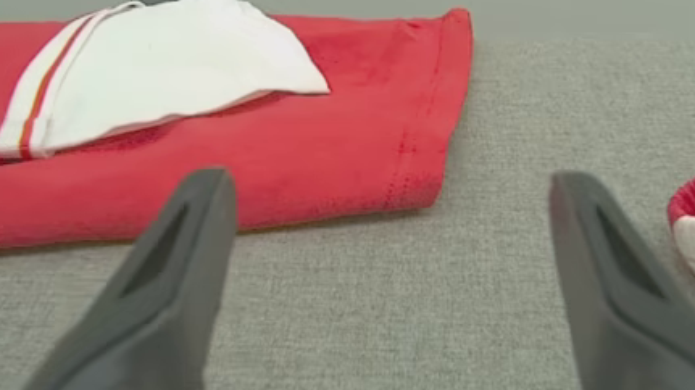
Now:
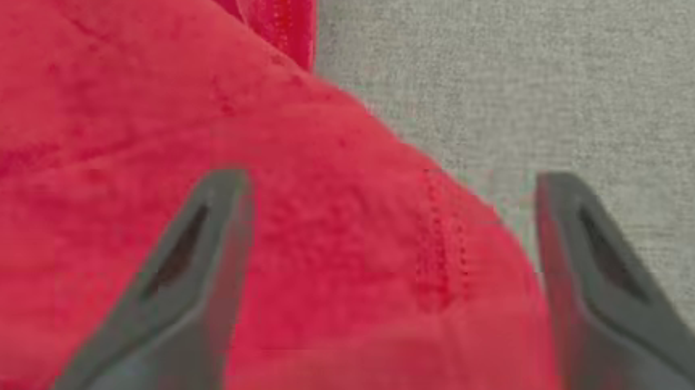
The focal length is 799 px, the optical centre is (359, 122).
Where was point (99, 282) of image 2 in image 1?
out of view
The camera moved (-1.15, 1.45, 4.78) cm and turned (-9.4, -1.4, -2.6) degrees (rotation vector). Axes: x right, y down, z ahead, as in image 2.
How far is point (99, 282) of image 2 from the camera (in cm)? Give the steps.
Match in image 1: out of view, so can't triangulate
Estimated depth ≈ 16.2 cm
